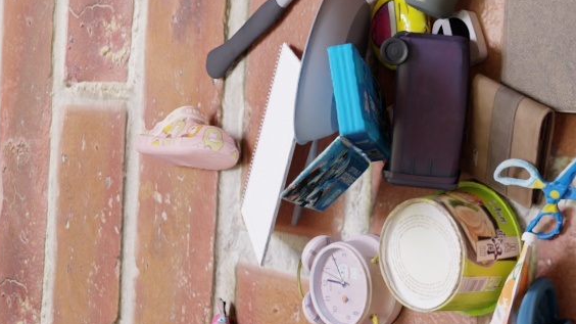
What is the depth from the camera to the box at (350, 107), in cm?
101.0
